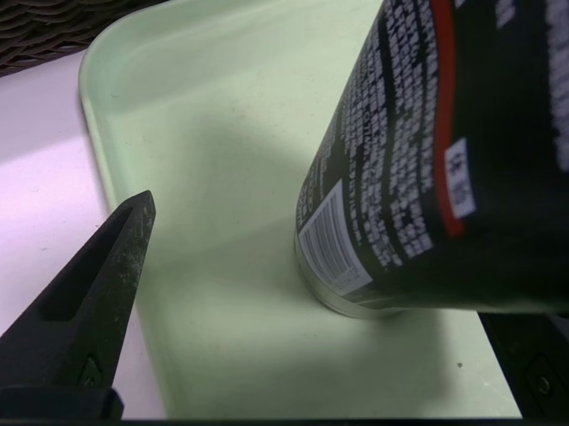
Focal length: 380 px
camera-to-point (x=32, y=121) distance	16.2 centimeters
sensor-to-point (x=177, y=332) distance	12.7 centimeters
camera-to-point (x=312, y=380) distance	12.2 centimeters
